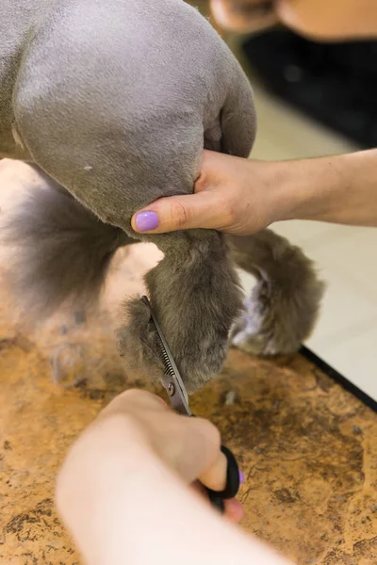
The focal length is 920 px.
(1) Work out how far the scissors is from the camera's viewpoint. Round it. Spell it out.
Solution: sixty-two centimetres
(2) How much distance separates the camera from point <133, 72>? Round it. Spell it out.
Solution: fifty-six centimetres
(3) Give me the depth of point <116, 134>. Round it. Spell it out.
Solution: fifty-six centimetres
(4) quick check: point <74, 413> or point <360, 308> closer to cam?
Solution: point <74, 413>
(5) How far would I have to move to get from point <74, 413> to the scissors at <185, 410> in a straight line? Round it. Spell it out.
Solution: fourteen centimetres
